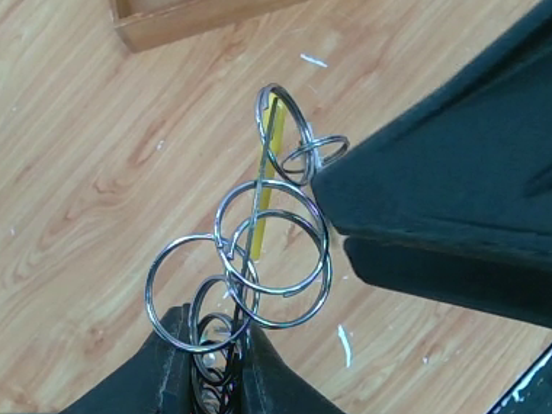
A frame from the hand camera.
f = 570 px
Measure how much further back pixel (420, 41) is relative to pixel (368, 202). Report lengths in centimeters. Roughly is fine.
Answer:
41
So how far away from us is pixel (58, 259) in this picture in centimeters? Roughly is fine.
Answer:
51
What's the z-distance of pixel (196, 220) from the camera in centimeters? Roughly is fine.
Answer:
50
Depth-wise, pixel (172, 61) or pixel (388, 196): which comes first?
Answer:
pixel (388, 196)
Say the depth of pixel (185, 102). Report lengths in centimeters. Roughly is fine.
Answer:
53
